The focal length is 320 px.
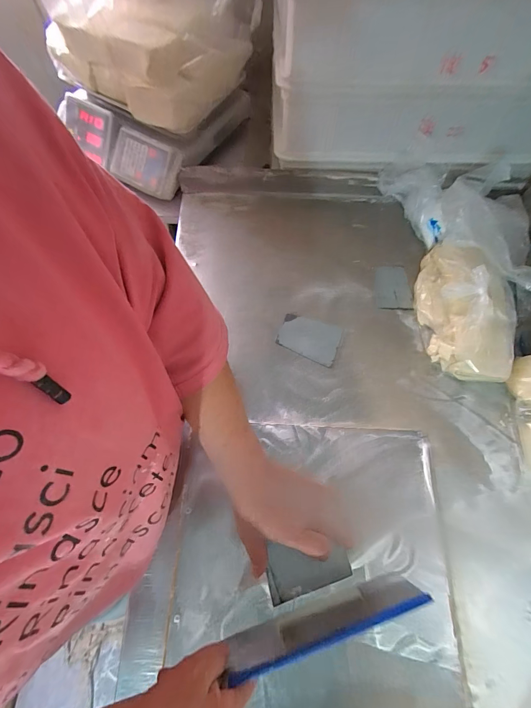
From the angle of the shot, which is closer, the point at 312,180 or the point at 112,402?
the point at 112,402

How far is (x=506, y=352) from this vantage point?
0.505 m

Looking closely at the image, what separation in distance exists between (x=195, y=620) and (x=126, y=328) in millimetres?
383

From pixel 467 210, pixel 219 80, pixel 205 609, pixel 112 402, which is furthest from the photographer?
pixel 219 80

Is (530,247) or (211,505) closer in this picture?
(211,505)

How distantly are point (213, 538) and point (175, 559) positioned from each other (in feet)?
0.176

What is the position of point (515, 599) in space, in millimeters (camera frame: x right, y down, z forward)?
(332, 327, 429)

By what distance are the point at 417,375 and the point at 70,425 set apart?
1.665 feet

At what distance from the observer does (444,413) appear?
1.672 feet

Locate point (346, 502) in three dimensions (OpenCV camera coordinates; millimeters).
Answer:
(114, 209, 453)

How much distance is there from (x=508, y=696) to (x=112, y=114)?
1.092 metres

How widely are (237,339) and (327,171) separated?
1.227 feet

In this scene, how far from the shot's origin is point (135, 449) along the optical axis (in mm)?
232

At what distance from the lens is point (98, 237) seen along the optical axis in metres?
0.194

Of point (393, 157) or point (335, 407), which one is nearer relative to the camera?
point (335, 407)

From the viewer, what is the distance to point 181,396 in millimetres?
324

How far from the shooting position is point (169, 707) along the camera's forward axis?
0.249 meters

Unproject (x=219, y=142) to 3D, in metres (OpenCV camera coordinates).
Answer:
(-0.102, -0.470, 0.716)

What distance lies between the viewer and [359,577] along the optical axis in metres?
0.412

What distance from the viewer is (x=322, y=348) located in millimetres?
541

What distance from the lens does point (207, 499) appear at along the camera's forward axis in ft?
1.449

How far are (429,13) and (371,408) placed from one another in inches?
19.10

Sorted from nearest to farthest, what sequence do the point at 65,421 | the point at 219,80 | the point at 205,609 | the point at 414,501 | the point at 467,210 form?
the point at 65,421, the point at 205,609, the point at 414,501, the point at 467,210, the point at 219,80
